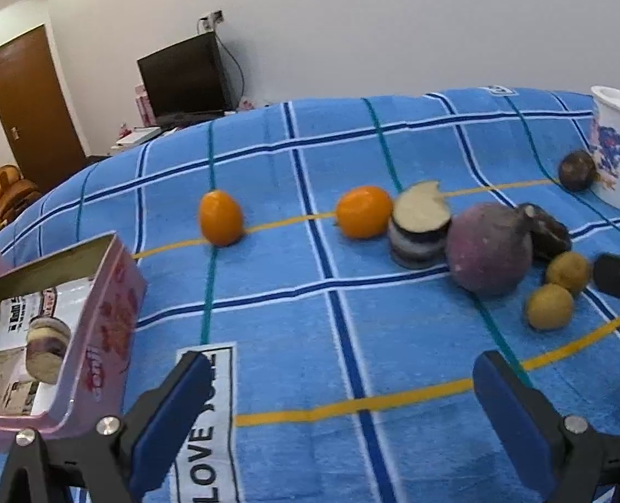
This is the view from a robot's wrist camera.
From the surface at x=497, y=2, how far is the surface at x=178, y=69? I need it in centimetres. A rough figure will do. 161 centimeters
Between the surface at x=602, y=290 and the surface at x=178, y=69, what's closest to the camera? the surface at x=602, y=290
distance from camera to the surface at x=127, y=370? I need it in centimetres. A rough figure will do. 18 centimeters
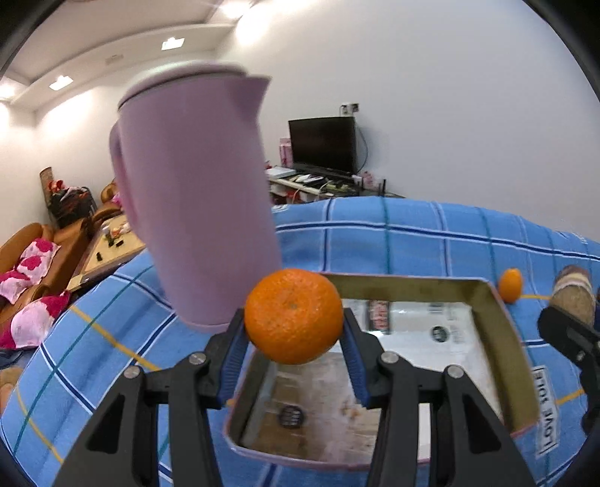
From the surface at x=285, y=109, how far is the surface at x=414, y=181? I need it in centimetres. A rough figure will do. 158 centimeters
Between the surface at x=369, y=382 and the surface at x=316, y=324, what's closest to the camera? the surface at x=369, y=382
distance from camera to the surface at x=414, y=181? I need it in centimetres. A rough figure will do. 133 centimeters
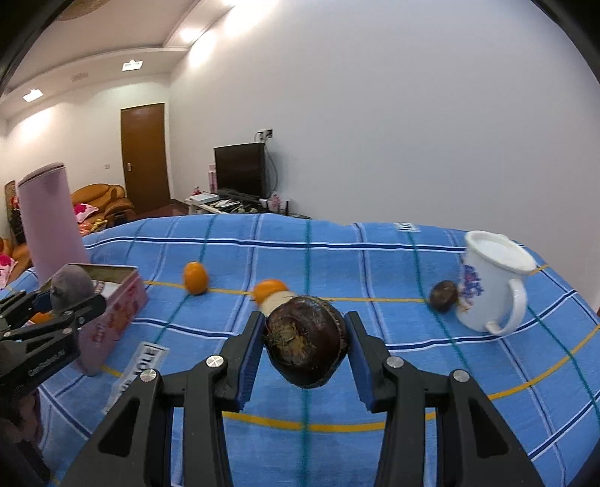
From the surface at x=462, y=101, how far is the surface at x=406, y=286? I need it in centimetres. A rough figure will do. 110 centimeters
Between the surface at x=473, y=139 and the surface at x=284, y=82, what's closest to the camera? the surface at x=473, y=139
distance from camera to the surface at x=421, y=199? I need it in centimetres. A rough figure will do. 108 centimeters
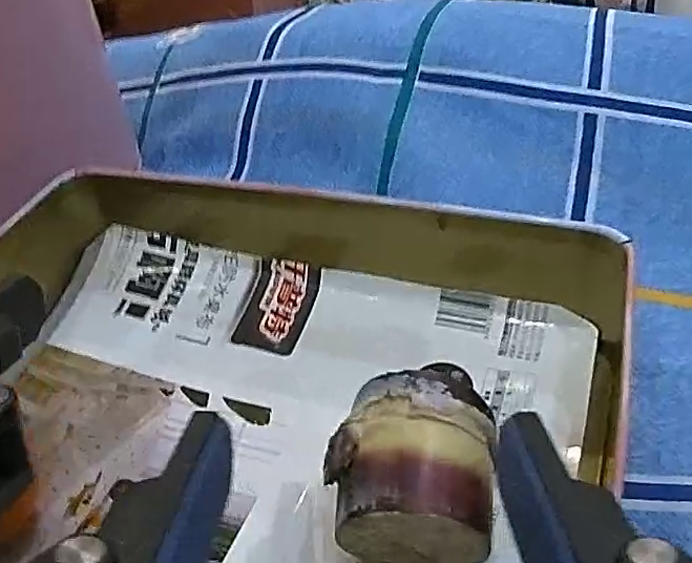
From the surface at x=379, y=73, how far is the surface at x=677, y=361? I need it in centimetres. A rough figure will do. 18 centimeters
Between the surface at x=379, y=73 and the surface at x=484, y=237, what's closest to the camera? the surface at x=484, y=237
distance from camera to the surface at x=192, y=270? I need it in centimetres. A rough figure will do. 24 centimeters
